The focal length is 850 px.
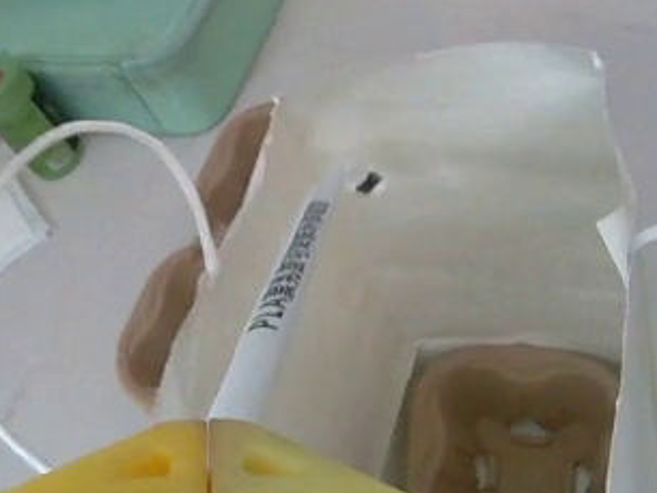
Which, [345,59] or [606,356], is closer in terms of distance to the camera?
[606,356]

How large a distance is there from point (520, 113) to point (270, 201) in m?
0.09

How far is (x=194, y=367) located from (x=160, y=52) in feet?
1.26

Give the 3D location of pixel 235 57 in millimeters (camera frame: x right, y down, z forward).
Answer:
(-73, -149, 655)

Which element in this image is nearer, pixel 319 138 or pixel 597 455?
pixel 319 138

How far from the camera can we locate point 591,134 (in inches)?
11.30

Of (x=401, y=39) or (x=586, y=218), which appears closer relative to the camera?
(x=586, y=218)

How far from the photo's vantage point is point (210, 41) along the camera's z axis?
0.62 meters

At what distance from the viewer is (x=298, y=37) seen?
27.09 inches

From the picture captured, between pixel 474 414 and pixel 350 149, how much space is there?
212 millimetres

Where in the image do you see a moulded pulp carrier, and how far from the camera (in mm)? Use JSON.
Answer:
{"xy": [515, 442], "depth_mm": 473}

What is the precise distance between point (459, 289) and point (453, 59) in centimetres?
15.1

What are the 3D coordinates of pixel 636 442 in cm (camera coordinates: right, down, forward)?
(7.2, 4.6, 21.9)

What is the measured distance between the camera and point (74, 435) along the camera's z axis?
1.818 ft

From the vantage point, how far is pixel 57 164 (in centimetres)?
67.4

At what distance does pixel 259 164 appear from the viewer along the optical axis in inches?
11.43

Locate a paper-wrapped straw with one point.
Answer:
(270, 293)

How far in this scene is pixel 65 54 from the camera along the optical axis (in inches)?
24.60

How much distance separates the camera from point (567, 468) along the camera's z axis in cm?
46.0

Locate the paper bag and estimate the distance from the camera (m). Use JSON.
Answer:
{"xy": [481, 153], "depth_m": 0.310}
